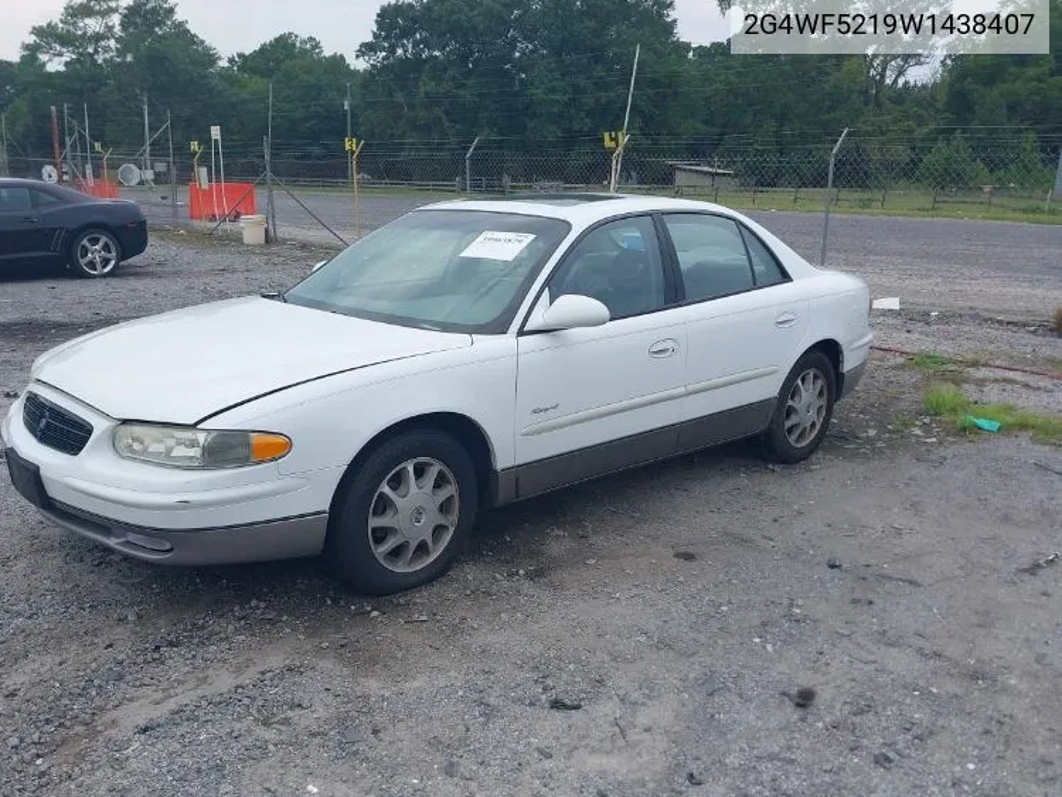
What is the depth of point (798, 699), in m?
3.582
